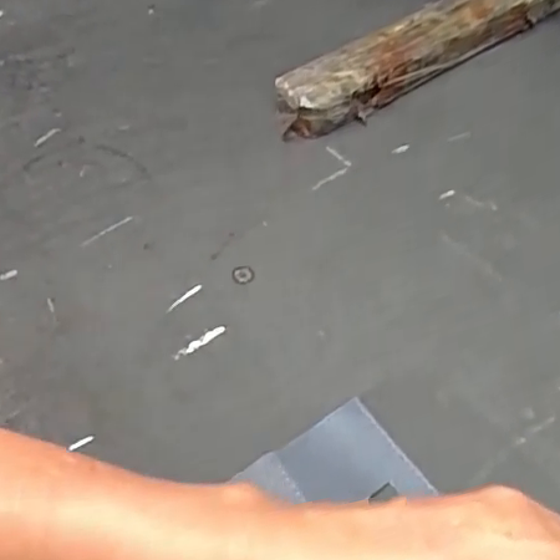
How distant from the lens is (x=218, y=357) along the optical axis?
13.61 inches

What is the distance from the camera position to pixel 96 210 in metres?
0.418

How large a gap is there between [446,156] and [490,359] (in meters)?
0.153

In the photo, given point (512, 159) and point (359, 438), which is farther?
point (512, 159)

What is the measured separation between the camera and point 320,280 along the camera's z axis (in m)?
0.379

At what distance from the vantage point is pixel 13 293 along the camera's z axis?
14.90 inches

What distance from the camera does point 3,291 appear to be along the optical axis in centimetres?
37.9

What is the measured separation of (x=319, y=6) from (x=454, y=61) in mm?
146

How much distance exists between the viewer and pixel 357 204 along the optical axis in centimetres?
41.2

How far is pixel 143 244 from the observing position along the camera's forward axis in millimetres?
397

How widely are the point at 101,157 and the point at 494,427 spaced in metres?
0.291

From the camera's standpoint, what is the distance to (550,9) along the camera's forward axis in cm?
52.5

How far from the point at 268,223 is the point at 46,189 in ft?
0.468

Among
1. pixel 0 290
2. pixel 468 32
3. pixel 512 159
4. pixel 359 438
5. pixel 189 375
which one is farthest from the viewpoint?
pixel 468 32

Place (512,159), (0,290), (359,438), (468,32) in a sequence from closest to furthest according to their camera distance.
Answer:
(359,438)
(0,290)
(512,159)
(468,32)

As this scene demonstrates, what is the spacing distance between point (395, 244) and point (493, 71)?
7.30 inches

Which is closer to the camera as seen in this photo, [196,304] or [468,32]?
[196,304]

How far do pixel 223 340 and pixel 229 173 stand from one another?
0.411 feet

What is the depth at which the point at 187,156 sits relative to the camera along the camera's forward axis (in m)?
0.442

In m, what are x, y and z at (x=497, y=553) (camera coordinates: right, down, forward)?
(0.062, 0.078, 0.198)

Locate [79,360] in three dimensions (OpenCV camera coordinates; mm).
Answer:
(-99, 39, 347)

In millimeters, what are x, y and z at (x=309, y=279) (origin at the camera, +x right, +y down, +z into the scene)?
(16, 0, 381)

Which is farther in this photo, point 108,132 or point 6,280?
point 108,132
